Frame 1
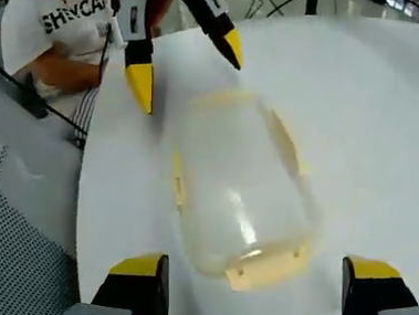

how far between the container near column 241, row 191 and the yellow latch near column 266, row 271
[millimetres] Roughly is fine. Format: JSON {"value_mm": 72}
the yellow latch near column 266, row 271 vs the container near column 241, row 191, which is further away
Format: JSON {"value": "container"}
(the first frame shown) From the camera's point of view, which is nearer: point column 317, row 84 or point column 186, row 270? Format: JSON {"value": "point column 186, row 270"}
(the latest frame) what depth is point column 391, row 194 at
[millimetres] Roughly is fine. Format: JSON {"value_mm": 170}
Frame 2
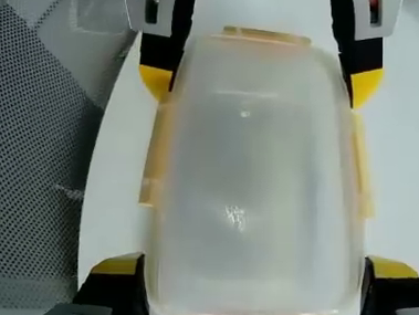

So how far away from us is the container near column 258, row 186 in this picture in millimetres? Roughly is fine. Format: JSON {"value_mm": 178}
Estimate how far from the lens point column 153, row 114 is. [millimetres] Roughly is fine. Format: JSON {"value_mm": 210}
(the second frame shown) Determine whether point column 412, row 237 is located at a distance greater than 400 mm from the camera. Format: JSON {"value": false}
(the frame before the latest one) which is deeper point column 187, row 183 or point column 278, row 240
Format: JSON {"value": "point column 187, row 183"}
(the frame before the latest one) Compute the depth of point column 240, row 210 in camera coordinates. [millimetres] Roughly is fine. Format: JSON {"value_mm": 189}
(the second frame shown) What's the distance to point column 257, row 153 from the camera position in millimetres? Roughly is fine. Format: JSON {"value_mm": 186}
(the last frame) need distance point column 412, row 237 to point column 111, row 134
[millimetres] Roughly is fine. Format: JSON {"value_mm": 312}
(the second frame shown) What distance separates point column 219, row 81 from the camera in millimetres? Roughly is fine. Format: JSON {"value_mm": 200}
